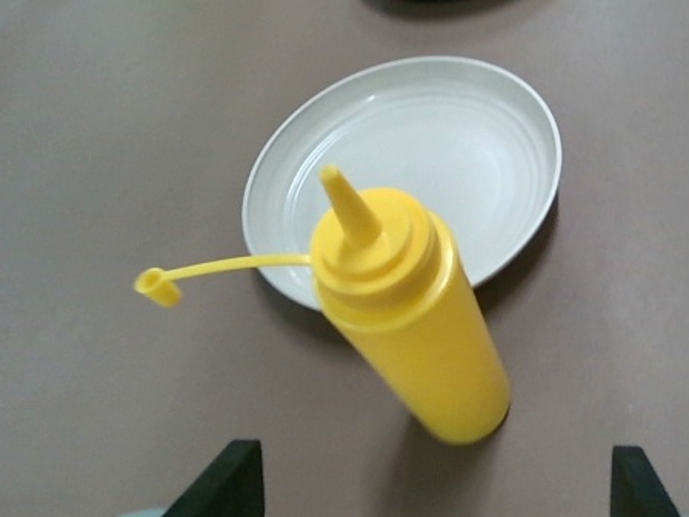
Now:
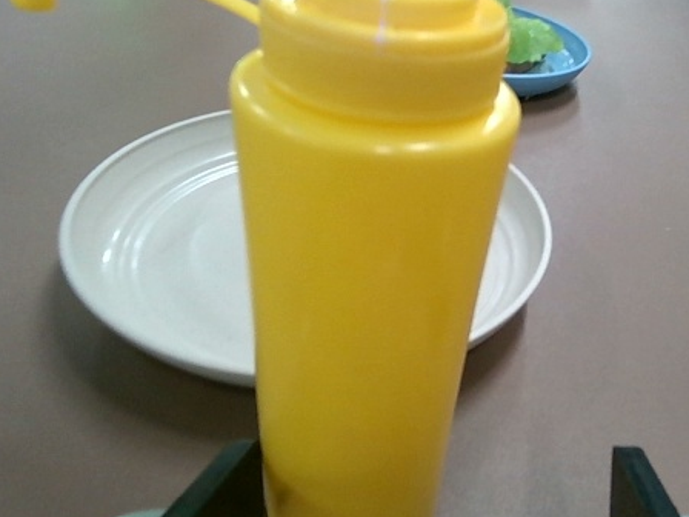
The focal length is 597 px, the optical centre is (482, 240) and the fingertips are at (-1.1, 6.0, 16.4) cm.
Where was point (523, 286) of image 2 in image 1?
[548, 190]
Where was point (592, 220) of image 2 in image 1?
[604, 93]
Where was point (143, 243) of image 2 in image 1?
[299, 193]
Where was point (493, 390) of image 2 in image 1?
[539, 281]
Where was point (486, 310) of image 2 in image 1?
[522, 223]
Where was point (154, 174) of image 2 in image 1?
[295, 149]
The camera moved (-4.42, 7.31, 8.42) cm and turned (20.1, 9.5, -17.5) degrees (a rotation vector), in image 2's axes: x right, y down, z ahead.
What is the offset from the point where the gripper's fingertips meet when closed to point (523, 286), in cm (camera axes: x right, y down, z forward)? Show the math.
In image 1: (548, 190)
Lens distortion: small
With the camera's turn undone = (548, 190) rotated by (-20.1, -9.5, 17.5) degrees = (429, 408)
Parallax in y = 408 - 286 = 122 px
Pixels from centre = 408 - 240 = 168 px
Depth = (focal length * move down - pixels from centre * move ahead) / parallax = (597 * 7.31 - 168 * 8.42) / 122 = (4364.07 - 1414.56) / 122 = 2949.51 / 122 = 24.2 cm
Right of the camera = (x - centre x) * depth / focal length = (523 - 482) * 24.2 / 597 = 1.7 cm
Down from the camera = (y - centre y) * depth / focal length = (286 - 240) * 24.2 / 597 = 1.9 cm
Offset = (right, down, depth) - fingertips = (1.7, 1.9, 24.2) - (-1.1, 6.0, 16.4) = (2.8, -4.1, 7.8) cm
Between the fingers? no
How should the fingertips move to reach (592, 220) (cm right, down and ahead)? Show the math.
In image 1: (604, 93)
Lens distortion: small
With the camera's turn undone = (604, 93) rotated by (-20.1, -9.5, 17.5) degrees = (508, 331)
Parallax in y = 331 - 220 = 111 px
Pixels from centre = 331 - 240 = 91 px
Depth = (focal length * move down - pixels from centre * move ahead) / parallax = (597 * 7.31 - 91 * 8.42) / 111 = (4364.07 - 766.22) / 111 = 3597.85 / 111 = 32.4 cm
Right of the camera = (x - centre x) * depth / focal length = (592 - 482) * 32.4 / 597 = 6.0 cm
Down from the camera = (y - centre y) * depth / focal length = (220 - 240) * 32.4 / 597 = -1.1 cm
Offset = (right, down, depth) - fingertips = (6.0, -1.1, 32.4) - (-1.1, 6.0, 16.4) = (7.1, -7.1, 16.0) cm
Between the fingers? no
